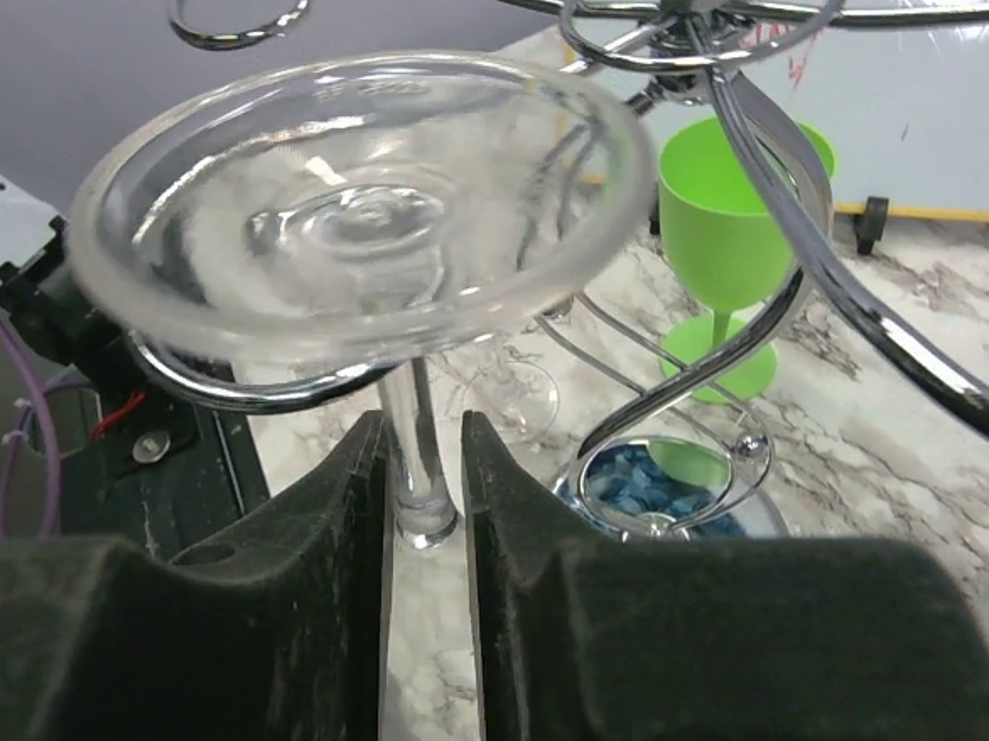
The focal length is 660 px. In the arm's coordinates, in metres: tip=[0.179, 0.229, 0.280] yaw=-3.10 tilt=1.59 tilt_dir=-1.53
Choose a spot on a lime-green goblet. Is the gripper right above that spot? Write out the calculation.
Lime-green goblet: at (728, 252)
Going straight down, the gripper lands at: (543, 703)
Offset right in the image ≈ 0.123 m
Offset up in the image ≈ 0.166 m
Image right, in the arm's axes = (cos(yaw), sin(yaw)) = (cos(-3.10), sin(-3.10)) = (-0.999, -0.042)
Image up, in the arm's axes = (-sin(yaw), cos(yaw)) = (0.042, -0.999)
Move = offset right * image right + offset up * image up = 0.123 * (-0.999, -0.042) + 0.166 * (0.042, -0.999) = (-0.116, -0.171) m
New position = tip + move = (0.179, 0.229) + (-0.116, -0.171) = (0.063, 0.058) m
Distance to move = sqrt((-0.116)^2 + (-0.171)^2) = 0.207 m
Lined up (within 0.02 m)? 0.207 >= 0.02, so no
